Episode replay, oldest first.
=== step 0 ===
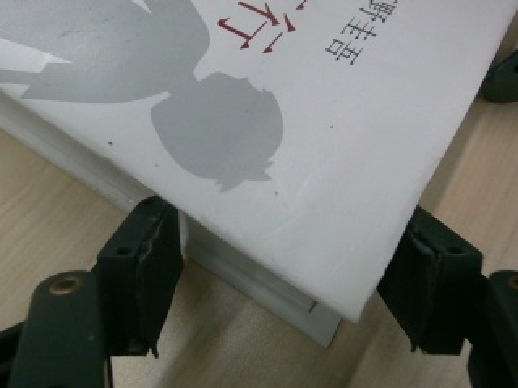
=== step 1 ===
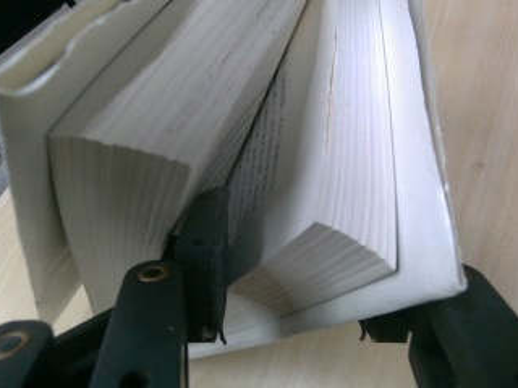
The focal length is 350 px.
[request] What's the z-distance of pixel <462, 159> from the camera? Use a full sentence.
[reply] From where the picture was taken, pixel <462, 159> is about 21.3 cm away.
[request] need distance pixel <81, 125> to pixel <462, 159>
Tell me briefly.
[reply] distance from pixel <81, 125> to pixel <462, 159> is roughly 21.3 cm
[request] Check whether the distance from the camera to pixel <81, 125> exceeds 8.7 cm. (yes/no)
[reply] No.
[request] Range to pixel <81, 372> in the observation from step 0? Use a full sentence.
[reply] The estimated depth of pixel <81, 372> in the observation from step 0 from the camera is 4.6 cm.
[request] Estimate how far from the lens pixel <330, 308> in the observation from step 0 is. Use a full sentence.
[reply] Looking through the camera, pixel <330, 308> in the observation from step 0 is about 7.0 cm away.
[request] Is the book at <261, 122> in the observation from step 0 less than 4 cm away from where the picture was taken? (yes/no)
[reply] No.
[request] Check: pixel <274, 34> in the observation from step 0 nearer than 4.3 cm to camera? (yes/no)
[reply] No.
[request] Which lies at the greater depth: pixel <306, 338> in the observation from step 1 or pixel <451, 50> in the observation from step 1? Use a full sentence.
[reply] Of pixel <306, 338> in the observation from step 1 and pixel <451, 50> in the observation from step 1, the one sitting further away is pixel <451, 50> in the observation from step 1.
